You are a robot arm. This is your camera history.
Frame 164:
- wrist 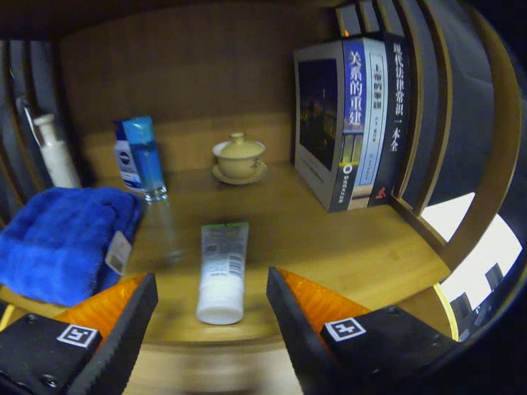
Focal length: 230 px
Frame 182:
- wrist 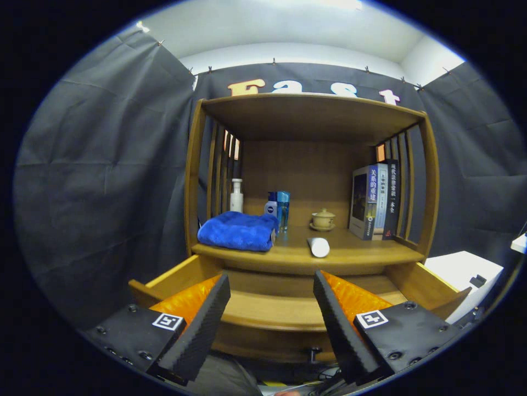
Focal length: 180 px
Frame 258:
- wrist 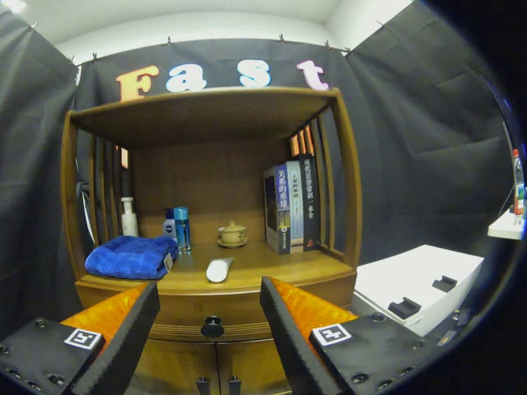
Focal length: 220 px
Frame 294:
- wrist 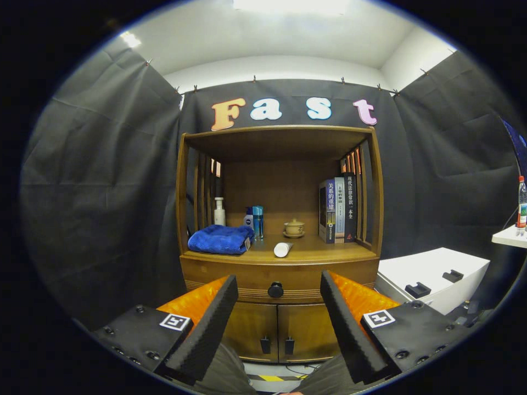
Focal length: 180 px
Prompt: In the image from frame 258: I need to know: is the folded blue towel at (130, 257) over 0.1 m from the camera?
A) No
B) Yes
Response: B

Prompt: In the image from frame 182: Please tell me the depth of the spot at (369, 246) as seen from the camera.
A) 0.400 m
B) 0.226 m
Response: A

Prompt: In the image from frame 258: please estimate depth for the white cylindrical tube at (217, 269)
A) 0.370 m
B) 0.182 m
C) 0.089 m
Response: A

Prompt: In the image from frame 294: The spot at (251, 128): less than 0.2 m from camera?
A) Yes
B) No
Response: B

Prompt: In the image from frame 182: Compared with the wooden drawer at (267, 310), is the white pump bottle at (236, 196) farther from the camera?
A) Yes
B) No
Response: A

